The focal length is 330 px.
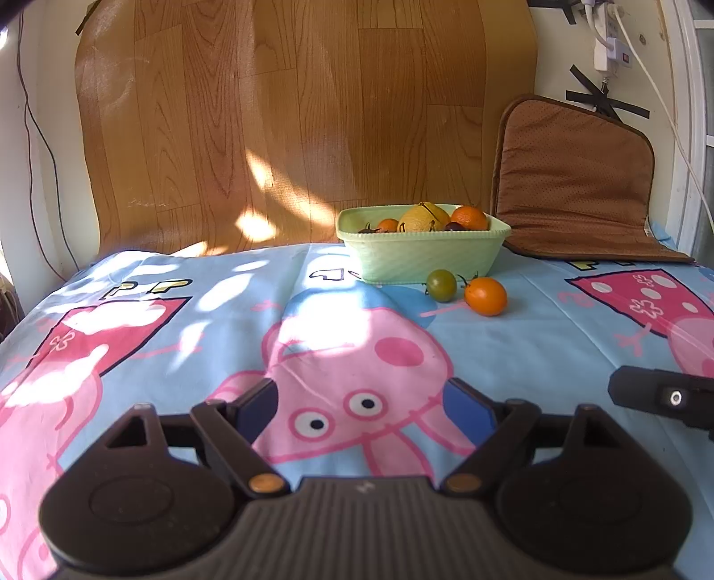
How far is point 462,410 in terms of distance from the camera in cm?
11.9

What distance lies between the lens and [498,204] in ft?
1.583

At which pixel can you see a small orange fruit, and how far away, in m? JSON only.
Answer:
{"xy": [485, 296], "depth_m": 0.250}

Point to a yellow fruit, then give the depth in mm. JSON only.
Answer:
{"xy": [422, 219], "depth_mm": 361}

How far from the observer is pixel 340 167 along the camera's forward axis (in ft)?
1.515

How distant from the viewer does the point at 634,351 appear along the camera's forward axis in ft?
0.639

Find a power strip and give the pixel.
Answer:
(611, 49)

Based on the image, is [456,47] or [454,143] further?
[454,143]

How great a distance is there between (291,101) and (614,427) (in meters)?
0.496

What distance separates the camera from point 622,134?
0.408m

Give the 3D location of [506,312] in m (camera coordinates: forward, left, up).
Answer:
(0.261, -0.119, -0.005)

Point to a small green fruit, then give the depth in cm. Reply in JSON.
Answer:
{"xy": [441, 286], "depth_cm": 27.4}

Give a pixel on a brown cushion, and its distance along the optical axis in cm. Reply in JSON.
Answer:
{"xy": [575, 179], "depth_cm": 45.1}

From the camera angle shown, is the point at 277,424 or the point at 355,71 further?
the point at 355,71

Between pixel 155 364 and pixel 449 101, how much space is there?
1.578 feet

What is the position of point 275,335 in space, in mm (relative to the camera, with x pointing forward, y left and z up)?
(246, 68, -22)

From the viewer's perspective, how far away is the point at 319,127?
42.2cm

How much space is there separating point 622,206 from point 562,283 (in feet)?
1.228

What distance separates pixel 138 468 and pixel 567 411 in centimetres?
19.9

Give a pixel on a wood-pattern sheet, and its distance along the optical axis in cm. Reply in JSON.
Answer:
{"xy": [290, 125], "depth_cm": 41.9}

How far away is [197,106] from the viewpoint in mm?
393

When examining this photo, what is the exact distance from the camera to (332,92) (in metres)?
0.393

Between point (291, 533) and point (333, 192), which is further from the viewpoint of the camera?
point (333, 192)
